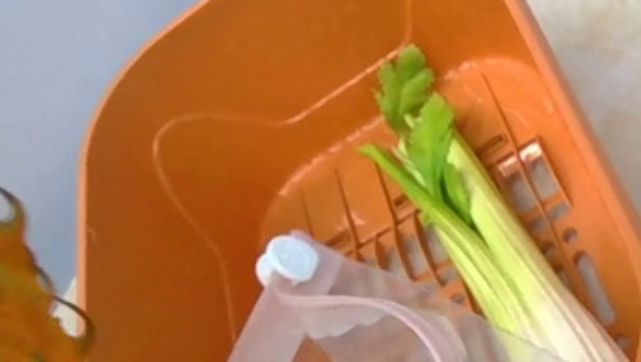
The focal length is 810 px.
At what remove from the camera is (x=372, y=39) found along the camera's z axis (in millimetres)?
562

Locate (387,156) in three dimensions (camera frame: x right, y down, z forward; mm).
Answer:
(46, -16, 544)

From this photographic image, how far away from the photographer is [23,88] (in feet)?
2.643

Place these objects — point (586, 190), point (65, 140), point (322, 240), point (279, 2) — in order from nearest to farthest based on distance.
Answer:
1. point (586, 190)
2. point (279, 2)
3. point (322, 240)
4. point (65, 140)

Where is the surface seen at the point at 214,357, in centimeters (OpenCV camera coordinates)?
(-6.4, 10.8, 50.3)

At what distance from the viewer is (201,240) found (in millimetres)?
565

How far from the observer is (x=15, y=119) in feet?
2.643

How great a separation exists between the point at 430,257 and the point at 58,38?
470 millimetres

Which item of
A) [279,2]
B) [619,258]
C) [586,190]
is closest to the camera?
[619,258]

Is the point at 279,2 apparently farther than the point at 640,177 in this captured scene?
Yes

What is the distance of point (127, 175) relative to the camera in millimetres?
543

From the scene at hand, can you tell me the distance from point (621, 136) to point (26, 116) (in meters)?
0.554

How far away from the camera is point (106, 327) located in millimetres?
448

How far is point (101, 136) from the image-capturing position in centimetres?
53.9

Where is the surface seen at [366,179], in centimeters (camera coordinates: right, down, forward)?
(3.4, -0.1, 58.2)

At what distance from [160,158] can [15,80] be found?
294 mm

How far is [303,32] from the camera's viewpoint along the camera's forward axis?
21.72 inches

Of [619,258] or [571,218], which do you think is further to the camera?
[571,218]

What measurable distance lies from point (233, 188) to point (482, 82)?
0.192 meters

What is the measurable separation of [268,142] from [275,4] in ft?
0.354

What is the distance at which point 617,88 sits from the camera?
514 mm

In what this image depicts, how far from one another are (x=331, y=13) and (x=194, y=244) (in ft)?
0.576
